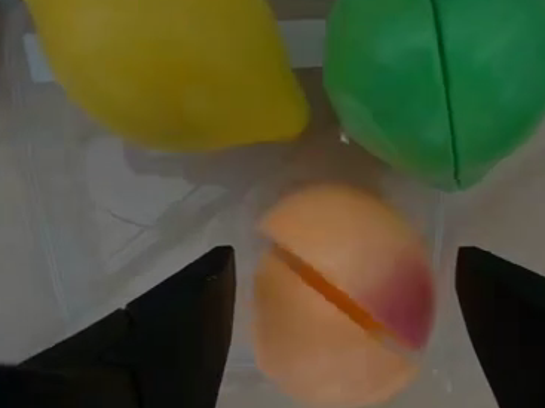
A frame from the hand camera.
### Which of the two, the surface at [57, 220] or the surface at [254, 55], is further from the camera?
the surface at [57, 220]

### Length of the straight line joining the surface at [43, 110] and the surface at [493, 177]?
approx. 13.3 cm

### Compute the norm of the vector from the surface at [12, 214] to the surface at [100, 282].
approx. 3.3 cm

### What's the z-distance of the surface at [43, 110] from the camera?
approx. 13.4 cm

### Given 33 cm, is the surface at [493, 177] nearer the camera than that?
yes

